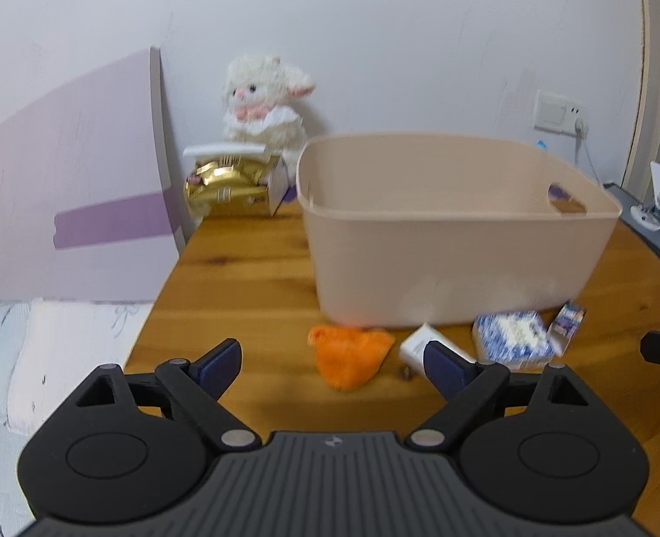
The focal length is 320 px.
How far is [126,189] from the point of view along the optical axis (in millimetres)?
545

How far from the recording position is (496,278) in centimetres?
22.3

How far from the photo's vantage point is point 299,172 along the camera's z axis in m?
0.260

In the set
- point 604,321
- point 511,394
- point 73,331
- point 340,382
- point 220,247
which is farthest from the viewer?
point 73,331

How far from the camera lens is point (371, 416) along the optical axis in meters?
0.213

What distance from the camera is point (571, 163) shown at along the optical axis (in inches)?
24.51

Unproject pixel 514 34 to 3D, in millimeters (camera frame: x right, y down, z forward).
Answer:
(378, -481, 452)

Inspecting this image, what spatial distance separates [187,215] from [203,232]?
0.890 feet

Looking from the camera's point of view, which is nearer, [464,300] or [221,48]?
[464,300]

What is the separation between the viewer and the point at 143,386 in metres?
0.084

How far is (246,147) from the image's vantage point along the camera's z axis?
411 mm

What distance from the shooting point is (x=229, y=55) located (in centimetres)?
49.5

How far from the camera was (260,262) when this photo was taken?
0.367m

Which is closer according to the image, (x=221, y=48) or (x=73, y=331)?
(x=221, y=48)

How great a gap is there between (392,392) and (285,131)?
414 mm

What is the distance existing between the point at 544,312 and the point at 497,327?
79 mm

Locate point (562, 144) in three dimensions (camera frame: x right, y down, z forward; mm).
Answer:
(565, -302, 595)

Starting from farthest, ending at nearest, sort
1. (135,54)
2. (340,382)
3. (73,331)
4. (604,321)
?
(73,331)
(135,54)
(604,321)
(340,382)

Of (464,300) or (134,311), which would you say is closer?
(464,300)

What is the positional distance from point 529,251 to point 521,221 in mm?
33

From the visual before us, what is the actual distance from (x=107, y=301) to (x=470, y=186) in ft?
2.734

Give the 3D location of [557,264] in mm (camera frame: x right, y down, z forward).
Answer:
(186, -3, 217)

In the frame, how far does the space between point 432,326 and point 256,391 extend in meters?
0.156
